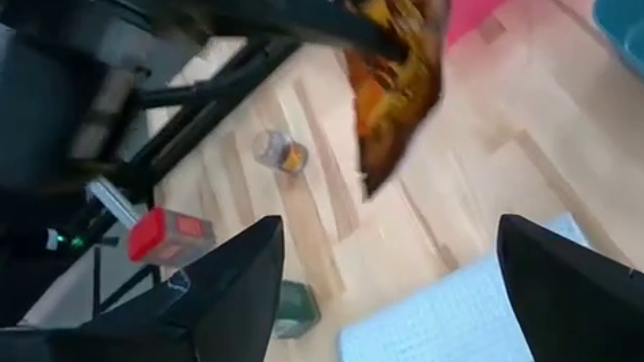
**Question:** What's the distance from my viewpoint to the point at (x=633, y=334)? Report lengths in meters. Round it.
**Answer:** 0.06 meters

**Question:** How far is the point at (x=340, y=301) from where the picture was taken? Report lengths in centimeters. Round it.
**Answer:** 43 centimeters

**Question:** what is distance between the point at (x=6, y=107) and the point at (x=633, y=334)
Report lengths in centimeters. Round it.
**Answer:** 15 centimeters

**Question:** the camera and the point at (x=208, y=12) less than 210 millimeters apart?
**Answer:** yes

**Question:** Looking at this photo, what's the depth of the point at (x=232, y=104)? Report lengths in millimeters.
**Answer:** 646 millimeters

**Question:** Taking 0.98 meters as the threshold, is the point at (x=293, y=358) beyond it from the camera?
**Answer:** no

